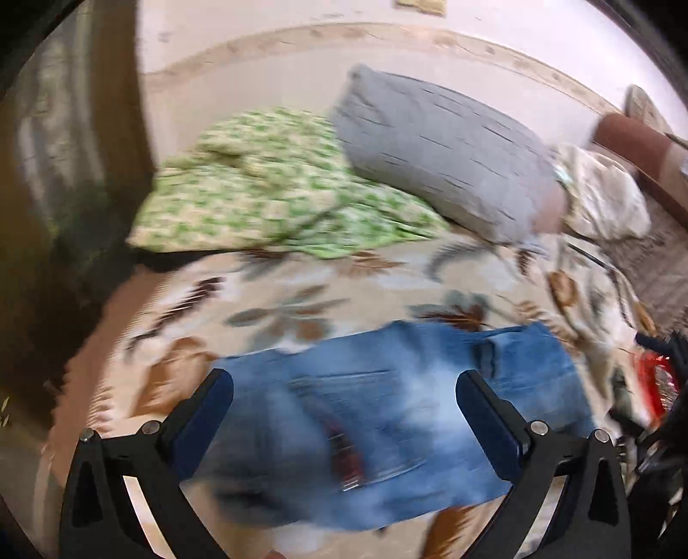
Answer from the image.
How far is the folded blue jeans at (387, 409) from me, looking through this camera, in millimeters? 235mm.
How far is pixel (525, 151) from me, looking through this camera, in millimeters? 469mm.
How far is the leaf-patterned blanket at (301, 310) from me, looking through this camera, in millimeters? 391mm.
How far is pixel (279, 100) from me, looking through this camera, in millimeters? 709mm.
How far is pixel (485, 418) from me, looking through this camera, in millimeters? 77mm.
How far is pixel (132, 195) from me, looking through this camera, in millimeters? 713mm.
